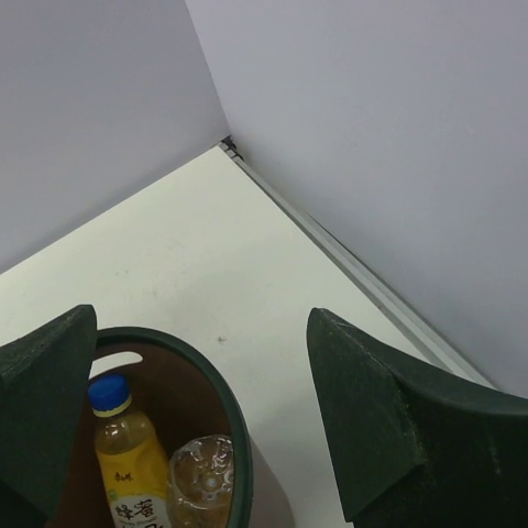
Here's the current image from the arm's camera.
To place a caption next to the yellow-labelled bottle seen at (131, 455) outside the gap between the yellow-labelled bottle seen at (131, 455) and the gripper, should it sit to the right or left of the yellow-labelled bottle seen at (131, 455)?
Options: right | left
left
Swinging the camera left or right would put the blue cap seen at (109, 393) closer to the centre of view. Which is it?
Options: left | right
left
